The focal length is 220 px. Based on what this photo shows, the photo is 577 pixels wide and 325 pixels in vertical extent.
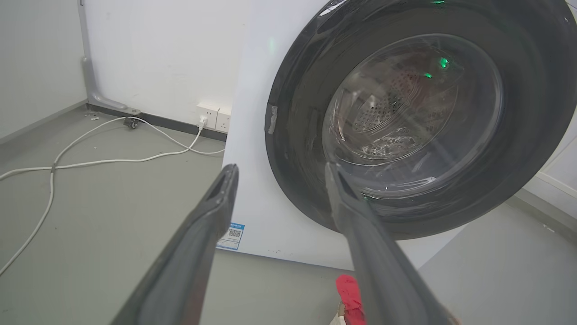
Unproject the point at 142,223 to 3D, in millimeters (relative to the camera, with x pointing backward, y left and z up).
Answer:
(-655, 436, -205)

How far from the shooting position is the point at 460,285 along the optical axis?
75.4 centimetres

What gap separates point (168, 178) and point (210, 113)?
1.233ft

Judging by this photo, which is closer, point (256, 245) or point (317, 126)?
point (317, 126)

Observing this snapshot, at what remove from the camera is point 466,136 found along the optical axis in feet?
1.38

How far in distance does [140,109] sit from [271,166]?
3.225ft

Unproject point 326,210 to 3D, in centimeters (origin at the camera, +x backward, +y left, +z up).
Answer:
(-47.1, -8.3, -11.7)

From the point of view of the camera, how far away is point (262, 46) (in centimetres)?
33.0

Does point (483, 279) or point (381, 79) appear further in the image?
point (483, 279)

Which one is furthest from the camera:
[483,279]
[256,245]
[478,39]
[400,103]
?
[483,279]

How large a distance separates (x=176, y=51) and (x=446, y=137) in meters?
1.00

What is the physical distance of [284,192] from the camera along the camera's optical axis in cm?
44.2

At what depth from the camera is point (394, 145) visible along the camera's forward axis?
0.48 meters

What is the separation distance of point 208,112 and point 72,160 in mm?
549

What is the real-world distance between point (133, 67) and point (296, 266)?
1050mm

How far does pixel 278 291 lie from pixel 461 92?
0.62m

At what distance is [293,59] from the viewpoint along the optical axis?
1.036ft

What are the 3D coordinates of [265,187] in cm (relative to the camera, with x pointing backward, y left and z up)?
(-48.2, 4.8, -6.9)

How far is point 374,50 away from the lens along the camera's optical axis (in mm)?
324

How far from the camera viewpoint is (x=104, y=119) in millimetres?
1034

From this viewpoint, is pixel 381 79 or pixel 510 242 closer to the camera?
pixel 381 79

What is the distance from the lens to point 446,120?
435mm

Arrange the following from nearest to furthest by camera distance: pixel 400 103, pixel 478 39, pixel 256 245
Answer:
pixel 478 39 < pixel 400 103 < pixel 256 245
